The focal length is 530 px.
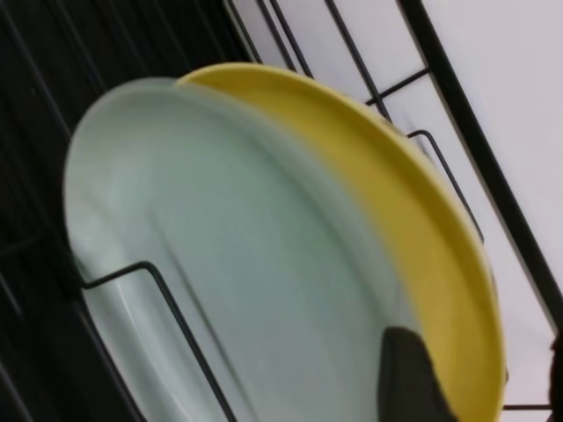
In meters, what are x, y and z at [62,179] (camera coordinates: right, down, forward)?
(-0.118, -0.026, 0.303)

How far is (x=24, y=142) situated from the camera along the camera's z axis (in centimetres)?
29.6

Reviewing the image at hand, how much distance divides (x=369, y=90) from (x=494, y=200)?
0.364 ft

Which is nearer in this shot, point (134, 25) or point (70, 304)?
point (70, 304)

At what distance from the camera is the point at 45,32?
0.320 meters

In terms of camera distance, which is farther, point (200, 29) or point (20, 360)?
point (200, 29)

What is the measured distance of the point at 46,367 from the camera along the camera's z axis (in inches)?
10.68

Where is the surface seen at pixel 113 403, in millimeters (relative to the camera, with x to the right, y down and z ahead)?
(-84, 94, 286)

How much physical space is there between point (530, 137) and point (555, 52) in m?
0.049

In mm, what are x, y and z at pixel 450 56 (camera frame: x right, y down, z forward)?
(108, -103, 325)

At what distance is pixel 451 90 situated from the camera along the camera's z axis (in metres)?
0.333

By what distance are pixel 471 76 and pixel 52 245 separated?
0.846 ft

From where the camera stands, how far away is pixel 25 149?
295 millimetres

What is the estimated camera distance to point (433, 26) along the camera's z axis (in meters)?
0.326

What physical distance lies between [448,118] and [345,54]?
0.087 metres

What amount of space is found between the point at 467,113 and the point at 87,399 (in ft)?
0.896

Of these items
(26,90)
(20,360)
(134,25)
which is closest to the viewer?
(20,360)

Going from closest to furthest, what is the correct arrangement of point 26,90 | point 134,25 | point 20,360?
1. point 20,360
2. point 26,90
3. point 134,25

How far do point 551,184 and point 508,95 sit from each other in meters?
0.057

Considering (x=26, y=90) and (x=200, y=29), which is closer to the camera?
(x=26, y=90)

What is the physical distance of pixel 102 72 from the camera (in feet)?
1.112

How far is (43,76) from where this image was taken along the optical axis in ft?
1.025

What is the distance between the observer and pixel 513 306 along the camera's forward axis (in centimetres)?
36.5
